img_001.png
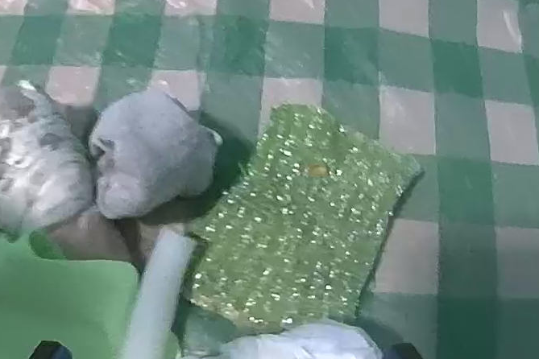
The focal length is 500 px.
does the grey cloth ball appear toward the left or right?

Left

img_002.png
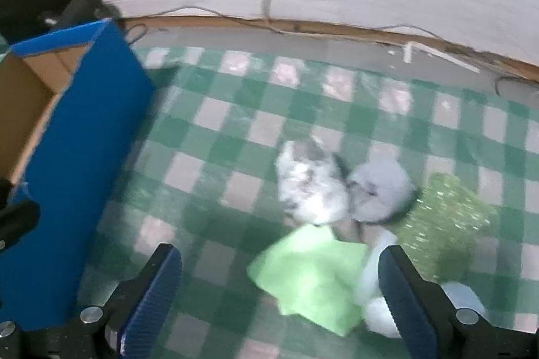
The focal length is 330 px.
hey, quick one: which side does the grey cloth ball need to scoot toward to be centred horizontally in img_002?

Left

